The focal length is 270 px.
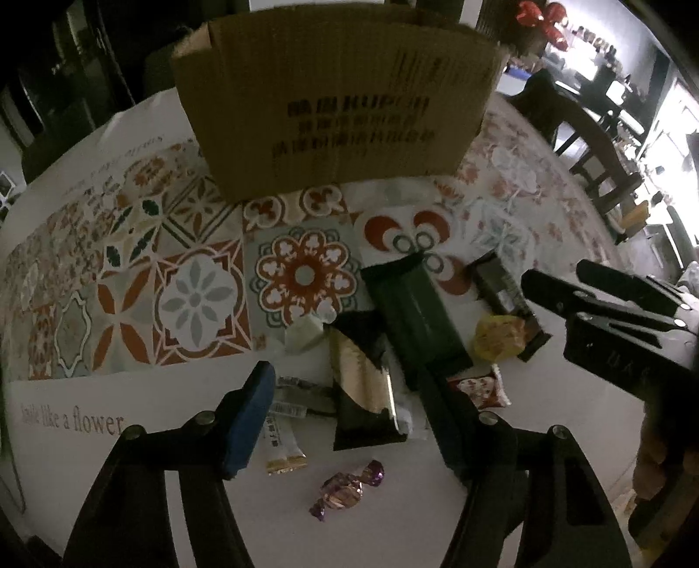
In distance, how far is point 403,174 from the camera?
0.755ft

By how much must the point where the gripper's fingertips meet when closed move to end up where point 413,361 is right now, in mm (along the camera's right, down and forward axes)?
(44, 7, 36)

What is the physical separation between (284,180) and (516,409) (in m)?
0.262

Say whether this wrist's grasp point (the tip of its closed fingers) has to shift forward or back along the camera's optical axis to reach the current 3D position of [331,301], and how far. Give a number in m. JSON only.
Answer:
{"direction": "forward", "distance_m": 0.059}

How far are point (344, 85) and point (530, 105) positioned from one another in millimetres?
608

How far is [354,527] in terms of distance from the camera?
13.1 centimetres

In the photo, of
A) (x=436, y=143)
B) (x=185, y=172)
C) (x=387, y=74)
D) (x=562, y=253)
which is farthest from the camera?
(x=185, y=172)

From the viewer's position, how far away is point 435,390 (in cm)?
9.4

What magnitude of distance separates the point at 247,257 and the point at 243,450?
160 mm

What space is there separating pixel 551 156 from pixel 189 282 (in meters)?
0.500

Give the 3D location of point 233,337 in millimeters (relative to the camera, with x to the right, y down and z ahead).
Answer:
(-80, 28, 177)

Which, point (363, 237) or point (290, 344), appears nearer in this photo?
point (290, 344)

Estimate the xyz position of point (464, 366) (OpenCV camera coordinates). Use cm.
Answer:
(8.1, 4.8, 16.9)

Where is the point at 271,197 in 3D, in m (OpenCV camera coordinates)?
(-0.066, -0.088, 0.221)

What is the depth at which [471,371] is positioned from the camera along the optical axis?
0.173 m

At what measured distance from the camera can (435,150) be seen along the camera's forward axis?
8.03 inches

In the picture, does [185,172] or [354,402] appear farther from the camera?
[185,172]

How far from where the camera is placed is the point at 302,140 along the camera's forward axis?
0.170m

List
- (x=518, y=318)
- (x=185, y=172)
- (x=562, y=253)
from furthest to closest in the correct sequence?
(x=185, y=172)
(x=562, y=253)
(x=518, y=318)

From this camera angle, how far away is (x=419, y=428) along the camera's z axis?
5.89 inches

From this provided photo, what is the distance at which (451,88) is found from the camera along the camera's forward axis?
0.139 meters

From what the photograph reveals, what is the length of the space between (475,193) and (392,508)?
28.3 cm

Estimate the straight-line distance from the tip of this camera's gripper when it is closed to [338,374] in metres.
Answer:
0.023

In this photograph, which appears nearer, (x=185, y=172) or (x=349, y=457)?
(x=349, y=457)

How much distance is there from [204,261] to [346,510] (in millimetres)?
215

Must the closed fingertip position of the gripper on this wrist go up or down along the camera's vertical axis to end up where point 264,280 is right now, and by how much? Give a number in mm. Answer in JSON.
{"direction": "up", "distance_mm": 47}

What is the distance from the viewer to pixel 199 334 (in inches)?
6.96
